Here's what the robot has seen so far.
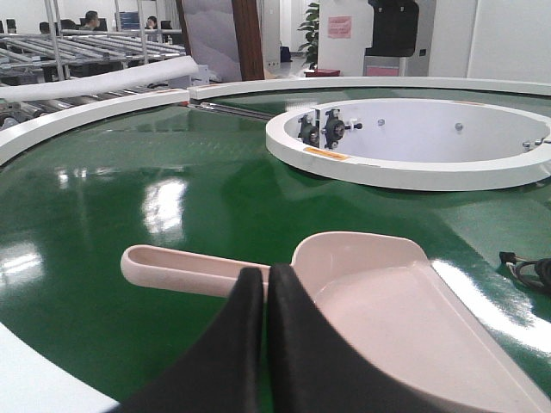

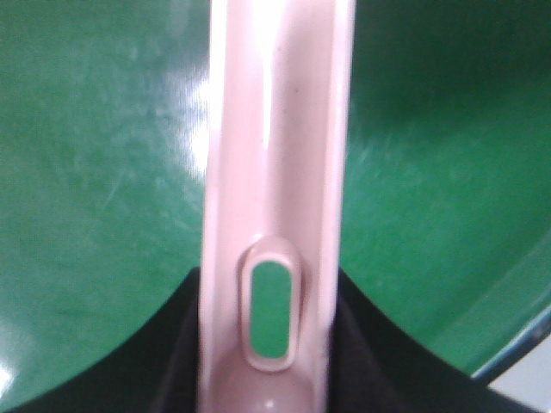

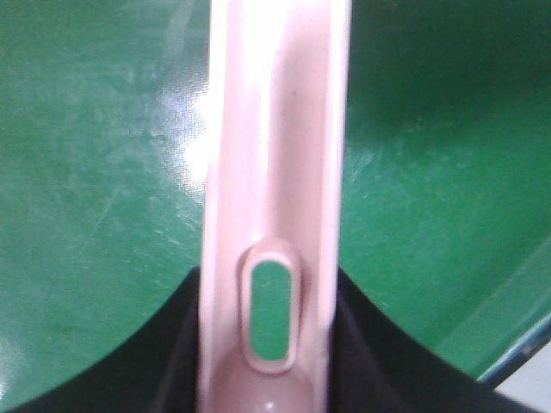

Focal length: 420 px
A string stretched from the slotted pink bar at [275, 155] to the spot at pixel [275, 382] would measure 6 centimeters.
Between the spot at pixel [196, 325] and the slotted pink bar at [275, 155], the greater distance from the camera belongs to the slotted pink bar at [275, 155].
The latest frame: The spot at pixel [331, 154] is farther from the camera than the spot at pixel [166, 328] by 2 centimeters.
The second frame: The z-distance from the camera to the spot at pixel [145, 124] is 21 centimeters.
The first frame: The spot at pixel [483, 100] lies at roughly 139 centimeters from the camera.
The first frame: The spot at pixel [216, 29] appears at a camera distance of 207 centimeters.
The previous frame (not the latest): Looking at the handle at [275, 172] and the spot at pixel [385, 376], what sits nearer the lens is the spot at pixel [385, 376].
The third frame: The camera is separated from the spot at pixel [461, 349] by 23 centimeters.
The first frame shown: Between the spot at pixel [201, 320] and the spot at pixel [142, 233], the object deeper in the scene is the spot at pixel [142, 233].
